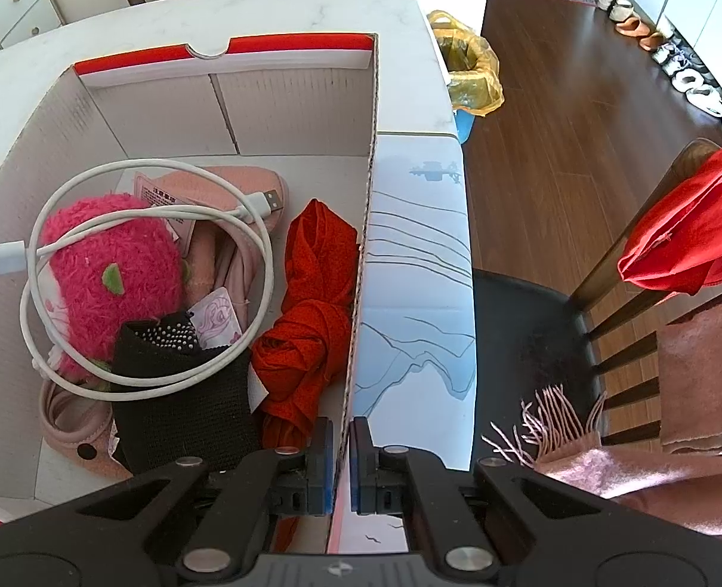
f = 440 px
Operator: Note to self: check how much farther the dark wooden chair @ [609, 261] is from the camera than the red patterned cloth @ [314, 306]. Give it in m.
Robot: The extra depth of the dark wooden chair @ [609, 261] over the red patterned cloth @ [314, 306] is 0.318 metres.
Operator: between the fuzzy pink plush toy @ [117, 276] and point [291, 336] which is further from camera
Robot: Of the fuzzy pink plush toy @ [117, 276] and point [291, 336], the more remote from the camera is point [291, 336].
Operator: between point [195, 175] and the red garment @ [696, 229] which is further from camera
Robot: Given point [195, 175] and the red garment @ [696, 229], the farther one from the lens is the red garment @ [696, 229].
